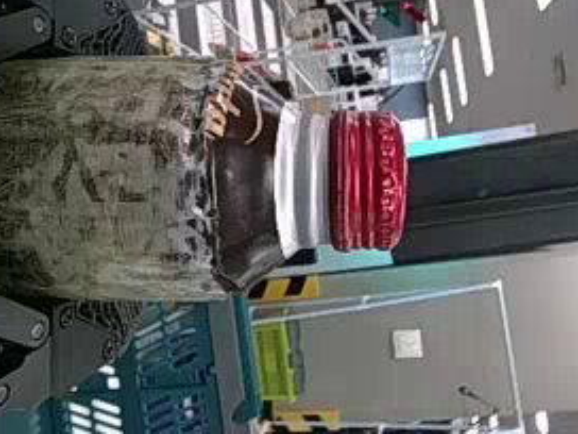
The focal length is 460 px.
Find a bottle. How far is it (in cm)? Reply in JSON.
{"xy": [141, 179], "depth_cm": 11.4}
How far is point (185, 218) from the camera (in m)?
0.114
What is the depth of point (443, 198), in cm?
137.6
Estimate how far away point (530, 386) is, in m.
2.040
